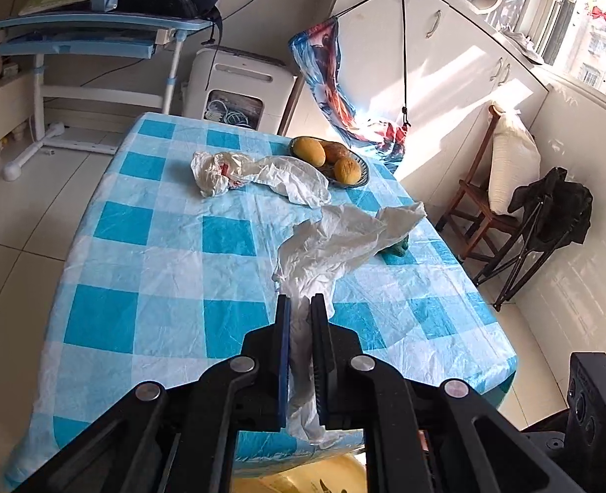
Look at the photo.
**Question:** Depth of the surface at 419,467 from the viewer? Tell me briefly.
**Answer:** Somewhere near 4.3 centimetres.

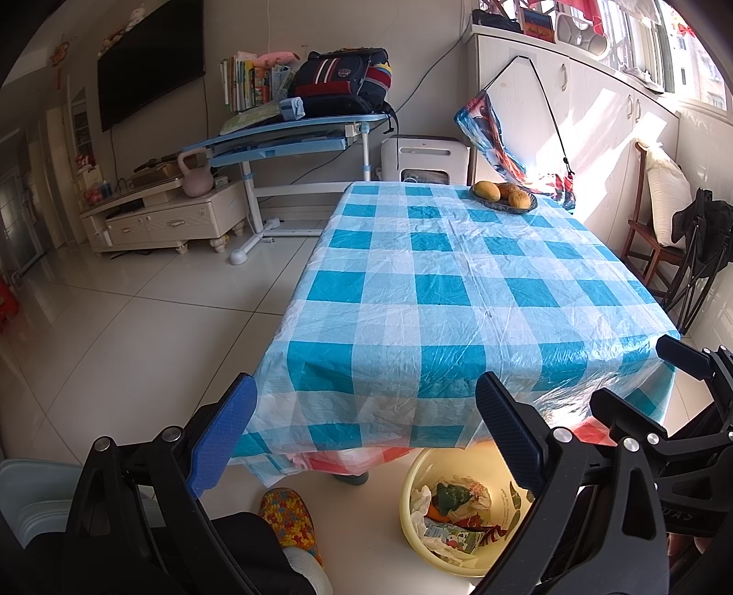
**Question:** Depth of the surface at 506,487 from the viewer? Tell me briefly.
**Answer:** Somewhere near 36.5 centimetres.

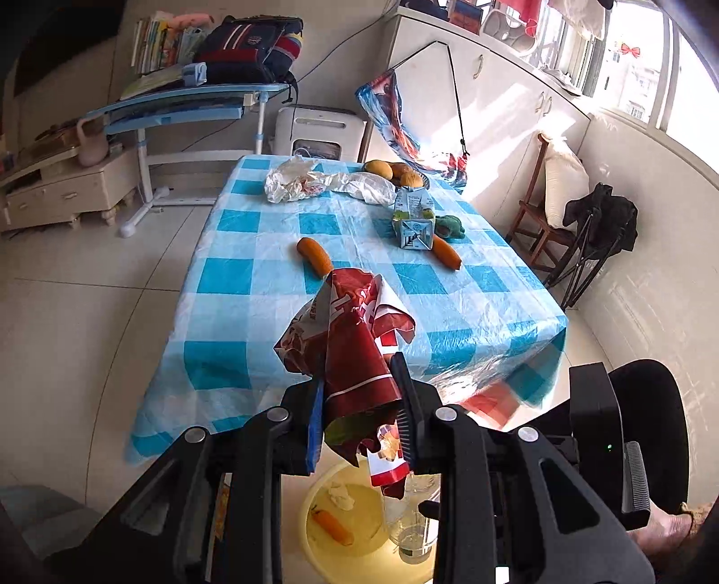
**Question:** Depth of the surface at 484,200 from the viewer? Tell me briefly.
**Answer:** Somewhere near 128.2 centimetres.

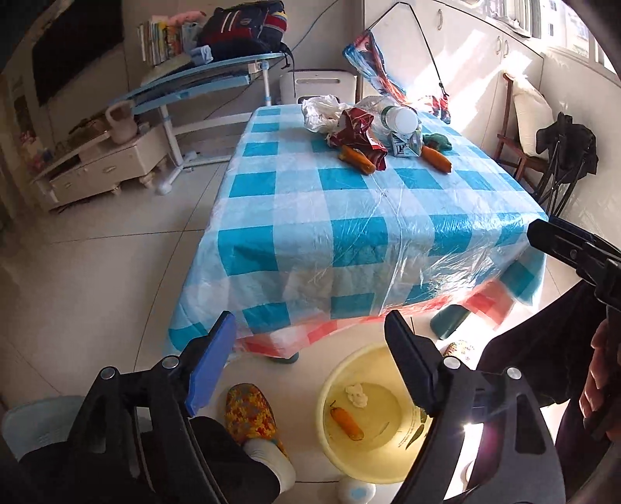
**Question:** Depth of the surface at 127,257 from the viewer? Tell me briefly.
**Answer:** Somewhere near 79.6 centimetres.

